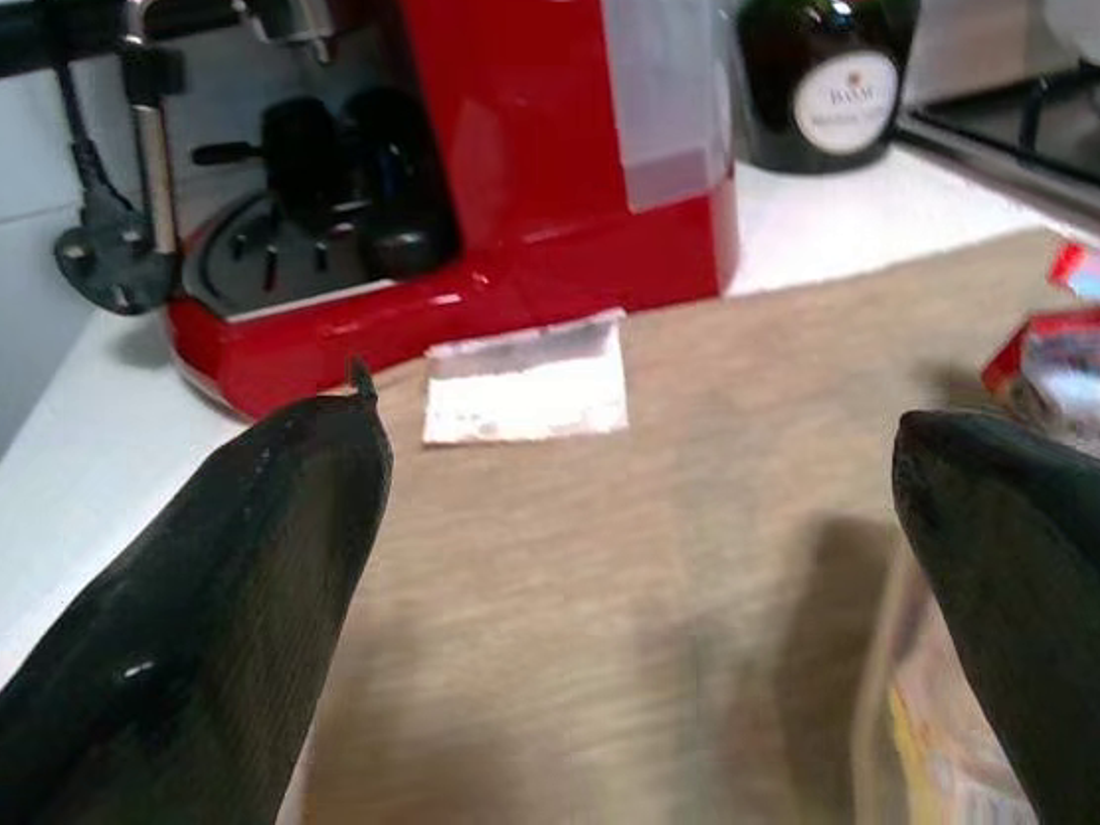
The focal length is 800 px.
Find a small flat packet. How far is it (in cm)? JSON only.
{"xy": [527, 382], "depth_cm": 30.0}
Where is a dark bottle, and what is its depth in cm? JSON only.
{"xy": [849, 24], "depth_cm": 41.3}
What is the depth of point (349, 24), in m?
0.332
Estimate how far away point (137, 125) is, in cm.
28.1
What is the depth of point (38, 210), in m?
0.446
